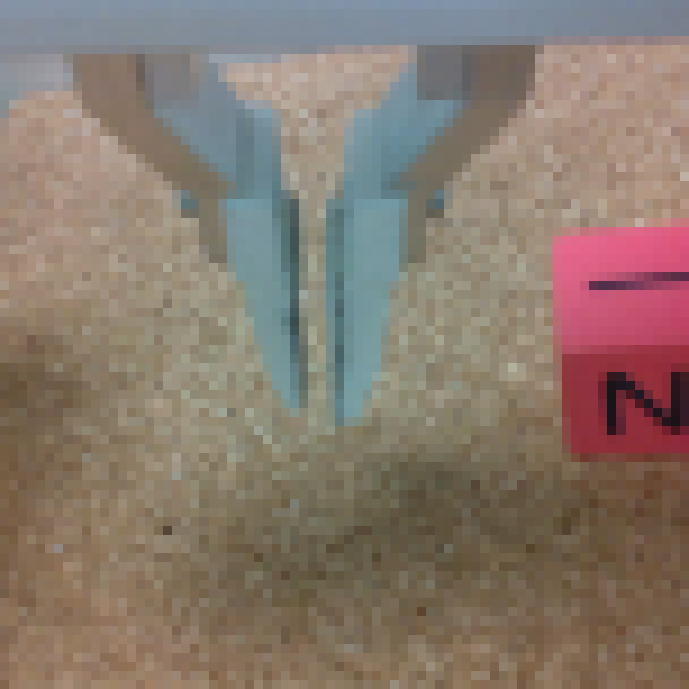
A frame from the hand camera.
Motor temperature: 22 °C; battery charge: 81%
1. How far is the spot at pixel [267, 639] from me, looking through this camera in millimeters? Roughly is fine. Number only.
198
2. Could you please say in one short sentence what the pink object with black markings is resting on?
It is resting on a speckled tan surface.
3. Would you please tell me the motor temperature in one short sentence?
The motor temperature is 22 °C.
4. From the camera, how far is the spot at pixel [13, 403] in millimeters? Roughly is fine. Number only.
263
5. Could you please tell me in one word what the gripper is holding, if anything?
Nothing
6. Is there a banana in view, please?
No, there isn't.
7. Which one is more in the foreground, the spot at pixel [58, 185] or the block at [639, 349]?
block at [639, 349]
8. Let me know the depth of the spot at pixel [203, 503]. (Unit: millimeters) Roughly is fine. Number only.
225
